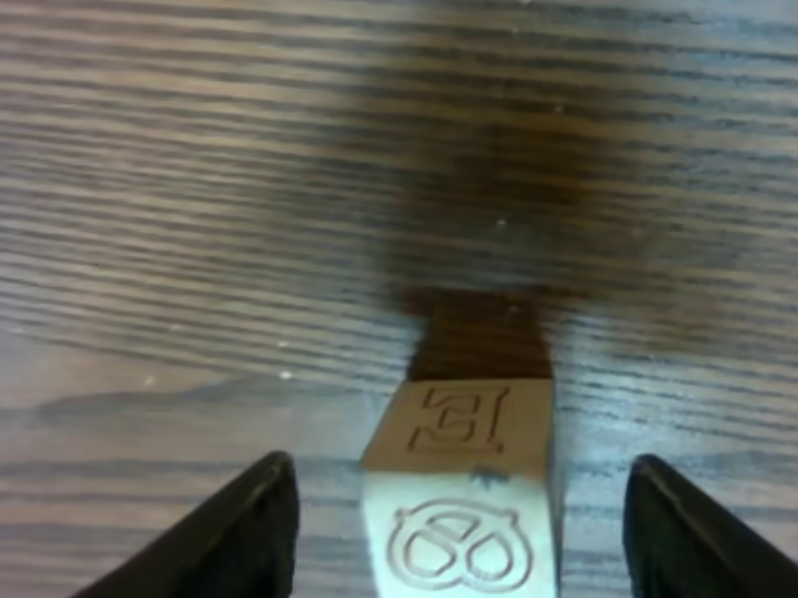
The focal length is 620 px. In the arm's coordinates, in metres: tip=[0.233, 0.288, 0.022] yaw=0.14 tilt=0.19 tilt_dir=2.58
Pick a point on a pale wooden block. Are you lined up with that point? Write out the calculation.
Pale wooden block: at (468, 420)
Where the gripper would land: (456, 487)
Error right in the picture ≈ 0.000 m
Error up in the picture ≈ 0.005 m
Picture right, in the arm's axes = (cos(yaw), sin(yaw)) = (cos(0.14), sin(0.14)) = (0.990, 0.140)
Picture up, in the arm's axes = (-sin(yaw), cos(yaw)) = (-0.140, 0.990)
Move = error right × picture right + error up × picture up = 0.000 × (0.990, 0.140) + 0.005 × (-0.140, 0.990) = (-0.001, 0.005) m
Goal = tip + move = (0.233, 0.288) + (-0.001, 0.005) = (0.232, 0.293) m
Distance to move = √((-0.001)² + 0.005²) = 0.005 m
Lined up (within 0.02 m)? 0.005 < 0.02, so yes
